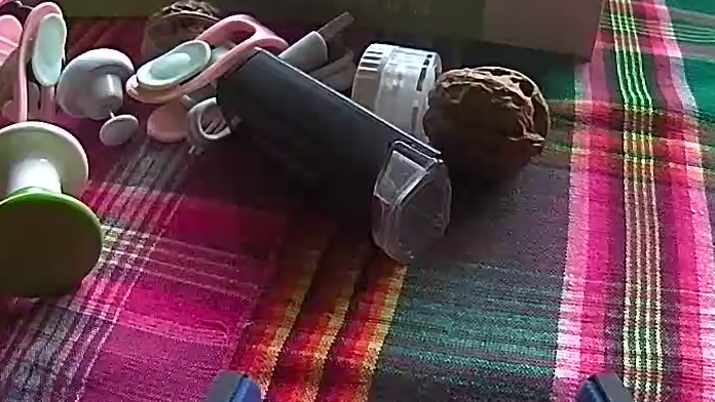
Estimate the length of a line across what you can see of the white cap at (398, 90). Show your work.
Real size ~ 2.0 cm
Edges: (353, 80), (429, 97)
Size in the image = sqrt((429 - 353)**2 + (97 - 80)**2) = 78 px
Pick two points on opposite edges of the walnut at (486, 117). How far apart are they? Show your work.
Real size ~ 3.0 cm
Edges: (456, 69), (519, 170)
Size in the image = sqrt((519 - 456)**2 + (170 - 69)**2) = 119 px
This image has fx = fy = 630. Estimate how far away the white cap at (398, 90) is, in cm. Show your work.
Depth = focal length * real size / size in the image = 630 * 2.0 / 78 = 16.2 cm
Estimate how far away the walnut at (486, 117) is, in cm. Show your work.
Depth = focal length * real size / size in the image = 630 * 3.0 / 119 = 15.9 cm
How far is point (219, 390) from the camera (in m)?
0.11
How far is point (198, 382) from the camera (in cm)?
12.8
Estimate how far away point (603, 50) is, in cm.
20.7
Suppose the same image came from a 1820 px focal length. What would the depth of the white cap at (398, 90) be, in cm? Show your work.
Depth = focal length * real size / size in the image = 1820 * 2.0 / 78 = 46.7 cm
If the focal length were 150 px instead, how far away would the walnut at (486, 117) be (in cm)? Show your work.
Depth = focal length * real size / size in the image = 150 * 3.0 / 119 = 3.8 cm
